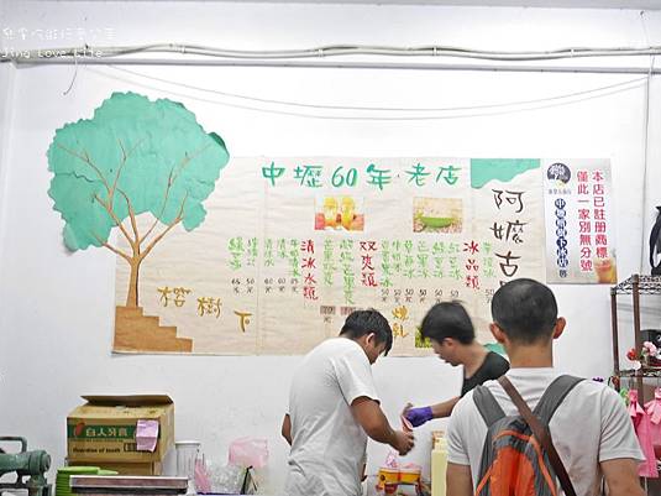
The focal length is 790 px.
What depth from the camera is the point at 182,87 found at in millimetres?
4381

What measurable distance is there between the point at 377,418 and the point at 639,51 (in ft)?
8.77

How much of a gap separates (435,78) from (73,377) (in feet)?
8.34

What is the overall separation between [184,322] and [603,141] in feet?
8.21

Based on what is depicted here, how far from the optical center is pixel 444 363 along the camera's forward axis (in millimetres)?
4130

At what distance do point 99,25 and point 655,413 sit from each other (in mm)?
3549

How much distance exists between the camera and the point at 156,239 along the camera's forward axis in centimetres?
420

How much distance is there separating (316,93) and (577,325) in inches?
74.8

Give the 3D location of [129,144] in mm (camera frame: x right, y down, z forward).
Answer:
(-1098, -566, 4290)

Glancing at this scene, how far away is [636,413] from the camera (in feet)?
12.2

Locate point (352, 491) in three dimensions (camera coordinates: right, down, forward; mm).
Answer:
(89, 977, 3162)

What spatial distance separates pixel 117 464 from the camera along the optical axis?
3.55 meters

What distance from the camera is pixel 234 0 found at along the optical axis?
446cm

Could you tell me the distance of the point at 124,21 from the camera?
442 cm

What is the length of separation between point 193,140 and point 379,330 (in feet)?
5.20

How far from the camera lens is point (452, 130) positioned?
4381 mm

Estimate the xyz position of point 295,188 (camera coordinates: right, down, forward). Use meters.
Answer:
(-0.19, -0.32, 4.28)

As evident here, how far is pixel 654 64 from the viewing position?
14.6 feet
